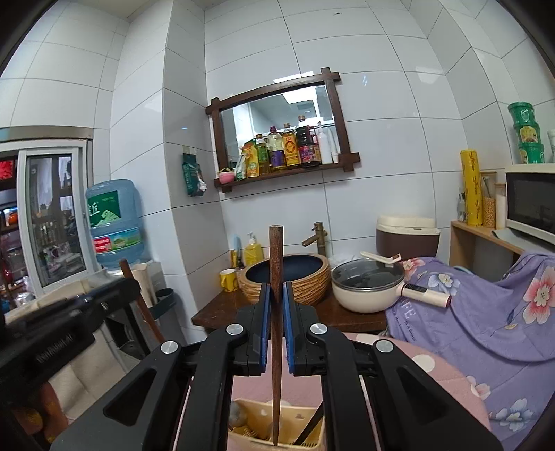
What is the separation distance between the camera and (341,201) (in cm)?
102.2

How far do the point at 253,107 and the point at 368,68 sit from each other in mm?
689

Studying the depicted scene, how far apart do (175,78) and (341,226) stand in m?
1.179

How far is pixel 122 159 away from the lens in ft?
2.828

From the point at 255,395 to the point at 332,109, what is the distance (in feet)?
3.829

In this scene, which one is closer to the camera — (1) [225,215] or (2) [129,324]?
(2) [129,324]

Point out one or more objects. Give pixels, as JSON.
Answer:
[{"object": "purple floral cloth", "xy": [486, 312]}]

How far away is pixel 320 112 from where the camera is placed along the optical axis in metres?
0.962

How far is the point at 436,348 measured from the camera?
454mm

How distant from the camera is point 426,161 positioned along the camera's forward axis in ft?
2.793

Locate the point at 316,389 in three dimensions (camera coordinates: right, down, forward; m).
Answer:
(0.091, 0.367, 0.398)

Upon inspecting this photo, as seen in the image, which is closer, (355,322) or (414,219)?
(355,322)

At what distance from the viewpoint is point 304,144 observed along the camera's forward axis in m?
0.901

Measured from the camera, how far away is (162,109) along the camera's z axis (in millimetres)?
741

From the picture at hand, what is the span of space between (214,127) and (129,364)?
4.643 feet

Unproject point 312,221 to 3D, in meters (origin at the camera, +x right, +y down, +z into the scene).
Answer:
(0.180, -0.060, 1.080)

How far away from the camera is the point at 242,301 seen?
0.945 meters

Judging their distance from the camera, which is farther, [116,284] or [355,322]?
[355,322]
